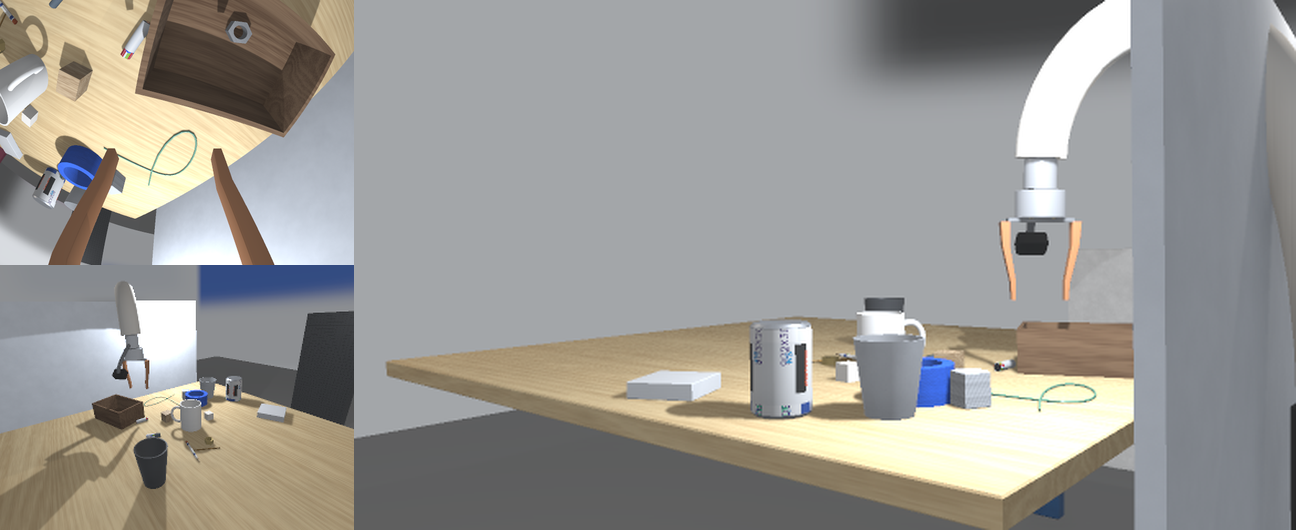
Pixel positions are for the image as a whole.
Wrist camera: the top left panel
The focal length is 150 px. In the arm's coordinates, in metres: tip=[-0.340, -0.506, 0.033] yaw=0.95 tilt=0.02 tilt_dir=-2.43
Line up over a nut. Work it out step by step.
Nut: at (245, 32)
Going straight down, the gripper lands at: (170, 88)
Offset right in the image ≈ 0.088 m
Offset up in the image ≈ 0.085 m
Image right, in the arm's axes = (cos(yaw), sin(yaw)) = (cos(0.95), sin(0.95)) = (0.582, 0.813)
Image up, in the arm's axes = (-sin(yaw), cos(yaw)) = (-0.813, 0.582)
Move = offset right · image right + offset up · image up = 0.088 · (0.582, 0.813) + 0.085 · (-0.813, 0.582) = (-0.018, 0.121) m
New position = tip + move = (-0.340, -0.506) + (-0.018, 0.121) = (-0.358, -0.385) m
Length of the move = √((-0.018)² + 0.121²) = 0.122 m
Lined up before moving (within 0.02 m)? 0.122 ≥ 0.02, so no
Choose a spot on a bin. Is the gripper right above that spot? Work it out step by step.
Bin: at (229, 69)
Going straight down, the gripper lands at: (170, 88)
Offset right in the image ≈ 0.076 m
Offset up in the image ≈ 0.032 m
Image right, in the arm's axes = (cos(yaw), sin(yaw)) = (cos(0.95), sin(0.95)) = (0.582, 0.813)
Image up, in the arm's axes = (-sin(yaw), cos(yaw)) = (-0.813, 0.582)
Move = offset right · image right + offset up · image up = 0.076 · (0.582, 0.813) + 0.032 · (-0.813, 0.582) = (0.018, 0.080) m
New position = tip + move = (-0.340, -0.506) + (0.018, 0.080) = (-0.322, -0.426) m
Length of the move = √(0.018² + 0.080²) = 0.082 m
Lined up (within 0.02 m)? 0.082 ≥ 0.02, so no
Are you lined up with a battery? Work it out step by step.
Battery: at (135, 39)
Going straight down, the gripper lands at: (170, 88)
Offset right in the image ≈ -0.038 m
Offset up in the image ≈ 0.070 m
Image right, in the arm's axes = (cos(yaw), sin(yaw)) = (cos(0.95), sin(0.95)) = (0.582, 0.813)
Image up, in the arm's axes = (-sin(yaw), cos(yaw)) = (-0.813, 0.582)
Move = offset right · image right + offset up · image up = -0.038 · (0.582, 0.813) + 0.070 · (-0.813, 0.582) = (-0.079, 0.010) m
New position = tip + move = (-0.340, -0.506) + (-0.079, 0.010) = (-0.419, -0.496) m
Length of the move = √((-0.079)² + 0.010²) = 0.080 m
Lined up (within 0.02 m)? 0.080 ≥ 0.02, so no
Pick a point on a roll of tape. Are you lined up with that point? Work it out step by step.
Roll of tape: at (80, 162)
Going straight down, the gripper lands at: (170, 88)
Offset right in the image ≈ -0.177 m
Offset up in the image ≈ -0.123 m
Image right, in the arm's axes = (cos(yaw), sin(yaw)) = (cos(0.95), sin(0.95)) = (0.582, 0.813)
Image up, in the arm's axes = (-sin(yaw), cos(yaw)) = (-0.813, 0.582)
Move = offset right · image right + offset up · image up = -0.177 · (0.582, 0.813) + (-0.123) · (-0.813, 0.582) = (-0.003, -0.215) m
New position = tip + move = (-0.340, -0.506) + (-0.003, -0.215) = (-0.343, -0.721) m
Length of the move = √((-0.003)² + (-0.215)²) = 0.215 m
Lined up (within 0.02 m)? 0.215 ≥ 0.02, so no
